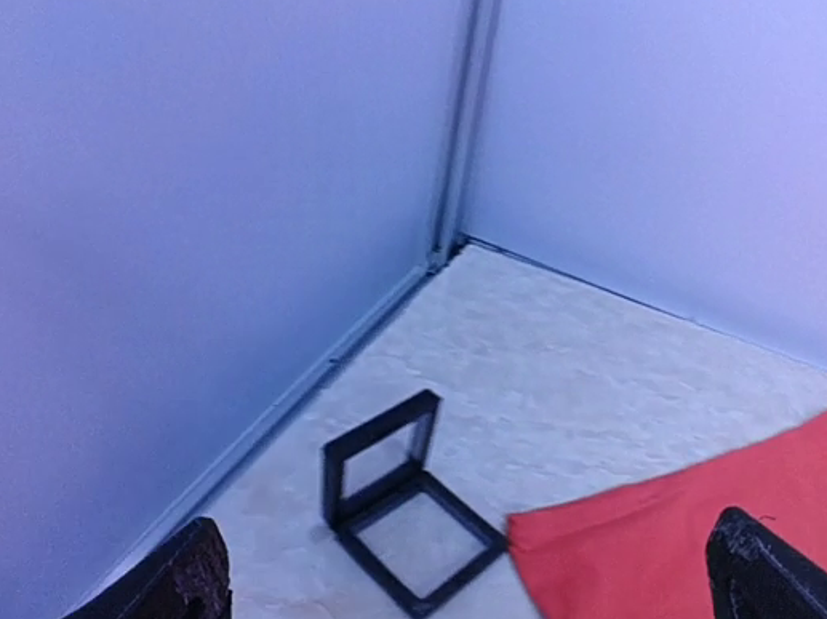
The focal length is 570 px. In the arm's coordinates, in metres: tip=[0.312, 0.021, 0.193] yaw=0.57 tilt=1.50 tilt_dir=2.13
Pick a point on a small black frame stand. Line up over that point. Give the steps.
Small black frame stand: at (349, 514)
Spot straight below the gripper: below the picture
Offset right in the picture: about -0.032 m
Offset up in the picture: about 0.126 m
Picture right, in the arm's axes = (cos(yaw), sin(yaw)) = (cos(0.57), sin(0.57)) = (0.842, 0.540)
Picture up, in the arm's axes = (-sin(yaw), cos(yaw)) = (-0.540, 0.842)
Move = offset right * picture right + offset up * picture up = -0.032 * (0.842, 0.540) + 0.126 * (-0.540, 0.842) = (-0.095, 0.089) m
Target = tip + move = (0.312, 0.021) + (-0.095, 0.089) = (0.217, 0.110) m
Length of the move = sqrt((-0.095)^2 + 0.089^2) = 0.130 m
Already lined up (within 0.02 m)? 0.130 >= 0.02, so no
